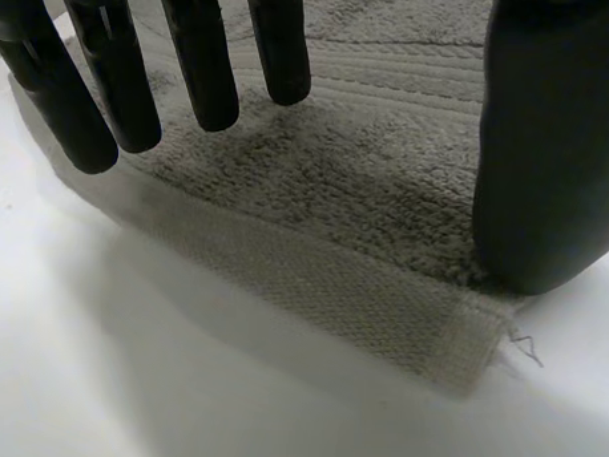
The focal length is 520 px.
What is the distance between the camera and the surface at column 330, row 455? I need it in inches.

Roughly 4.0 in from the viewpoint.

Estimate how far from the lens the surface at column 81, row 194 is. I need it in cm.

Looks like 20.1 cm.

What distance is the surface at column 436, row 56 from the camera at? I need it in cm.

I'd estimate 16.6 cm.

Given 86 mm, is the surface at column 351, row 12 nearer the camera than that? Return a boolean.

False

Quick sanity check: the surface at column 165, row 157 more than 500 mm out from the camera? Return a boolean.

False

